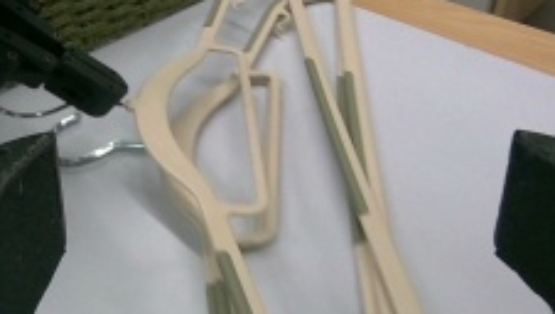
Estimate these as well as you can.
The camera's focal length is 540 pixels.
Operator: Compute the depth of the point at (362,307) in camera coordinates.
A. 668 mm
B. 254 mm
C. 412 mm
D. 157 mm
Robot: B. 254 mm
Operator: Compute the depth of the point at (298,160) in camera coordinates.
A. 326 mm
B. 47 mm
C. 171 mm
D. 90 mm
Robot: A. 326 mm
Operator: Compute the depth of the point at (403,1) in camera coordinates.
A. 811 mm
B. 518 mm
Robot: B. 518 mm
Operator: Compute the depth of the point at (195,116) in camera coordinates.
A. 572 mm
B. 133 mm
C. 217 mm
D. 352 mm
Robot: D. 352 mm
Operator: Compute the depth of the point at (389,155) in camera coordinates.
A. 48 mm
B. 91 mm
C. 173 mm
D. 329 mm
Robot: D. 329 mm
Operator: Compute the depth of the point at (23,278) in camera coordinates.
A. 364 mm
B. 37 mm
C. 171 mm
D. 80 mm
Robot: D. 80 mm
